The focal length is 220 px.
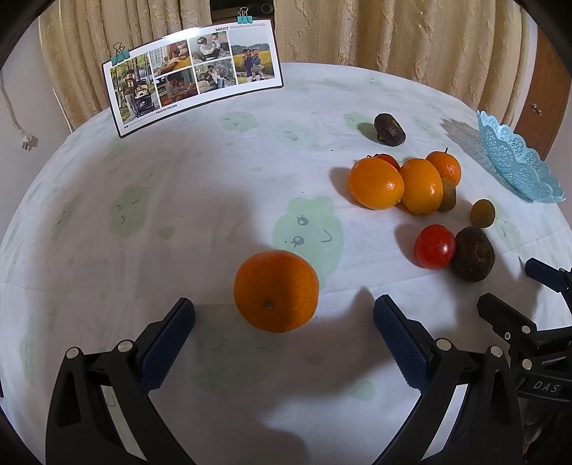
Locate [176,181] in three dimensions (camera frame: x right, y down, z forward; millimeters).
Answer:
(-96, -49, 177)

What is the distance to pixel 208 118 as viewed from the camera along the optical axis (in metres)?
0.26

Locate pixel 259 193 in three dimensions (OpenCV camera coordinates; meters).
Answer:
(-0.019, -0.032, 0.164)

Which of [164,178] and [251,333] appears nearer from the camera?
[251,333]

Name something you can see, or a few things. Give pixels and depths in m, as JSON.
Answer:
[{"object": "mandarin", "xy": [276, 290], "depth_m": 0.086}, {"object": "photo card", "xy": [195, 73], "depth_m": 0.259}, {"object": "red tomato", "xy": [434, 246], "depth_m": 0.112}]

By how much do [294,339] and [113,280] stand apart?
0.427ft

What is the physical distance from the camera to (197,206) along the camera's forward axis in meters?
0.16

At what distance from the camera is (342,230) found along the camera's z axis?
14.3 centimetres

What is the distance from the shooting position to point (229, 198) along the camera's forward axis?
162 mm

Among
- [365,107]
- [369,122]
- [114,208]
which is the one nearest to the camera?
[114,208]

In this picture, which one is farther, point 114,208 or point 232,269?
point 114,208

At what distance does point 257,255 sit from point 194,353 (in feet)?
0.21

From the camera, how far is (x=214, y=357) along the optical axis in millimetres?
97

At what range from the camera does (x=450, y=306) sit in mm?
107

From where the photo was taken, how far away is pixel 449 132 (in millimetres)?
257

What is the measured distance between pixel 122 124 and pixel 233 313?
1.141ft

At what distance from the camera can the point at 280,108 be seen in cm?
26.5

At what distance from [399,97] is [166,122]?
425mm
